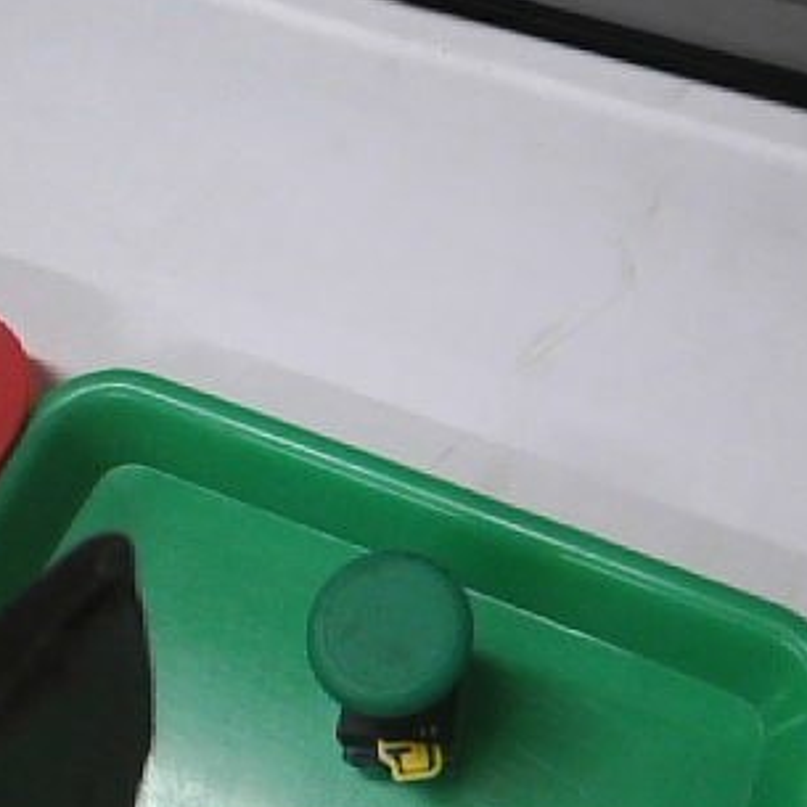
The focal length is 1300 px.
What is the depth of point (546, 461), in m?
0.403
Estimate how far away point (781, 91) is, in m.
0.483
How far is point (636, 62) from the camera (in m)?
0.496
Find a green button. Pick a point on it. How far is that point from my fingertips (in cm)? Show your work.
Where the fingertips would meet: pixel (520, 617), depth ≈ 11.7 cm
Green button: pixel (392, 620), depth ≈ 30.0 cm
Ahead = object depth − fingertip depth = 30.0 − 11.7 = 18.3 cm
Right of the fingertips ≈ -2.5 cm
Down from the fingertips ≈ 5.1 cm
Distance = √(ahead² + right² + down²) = √(18.3² + (-2.5)² + 5.1²) = 19.2 cm
